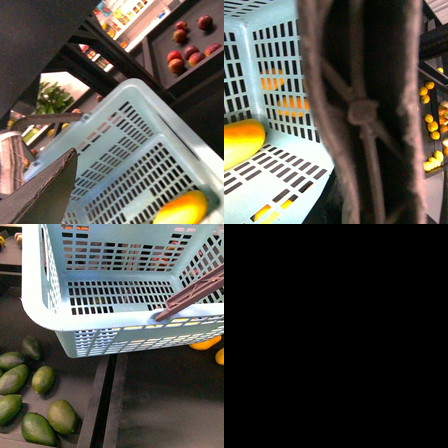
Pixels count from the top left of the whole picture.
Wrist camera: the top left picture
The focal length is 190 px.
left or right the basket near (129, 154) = left
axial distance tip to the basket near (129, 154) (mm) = 299
